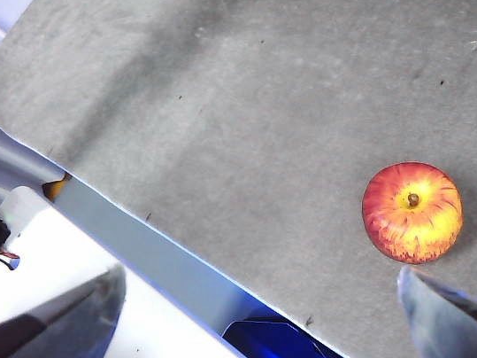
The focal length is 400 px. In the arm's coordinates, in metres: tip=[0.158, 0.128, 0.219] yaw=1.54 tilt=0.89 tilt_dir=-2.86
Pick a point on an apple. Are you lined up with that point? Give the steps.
Apple: pixel (412, 210)
Going straight down, the gripper lands at: (359, 350)
Error right in the image ~ 0.054 m
Error up in the image ~ 0.083 m
Image right, in the arm's axes = (cos(yaw), sin(yaw)) = (cos(1.54), sin(1.54)) = (0.031, 1.000)
Image up, in the arm's axes = (-sin(yaw), cos(yaw)) = (-1.000, 0.031)
Move = error right * image right + error up * image up = 0.054 * (0.031, 1.000) + 0.083 * (-1.000, 0.031) = (-0.081, 0.057) m
Target = tip + move = (0.158, 0.128) + (-0.081, 0.057) = (0.077, 0.185) m
Length of the move = sqrt((-0.081)**2 + 0.057**2) = 0.099 m
Lined up (within 0.02 m)? 0.099 >= 0.02, so no
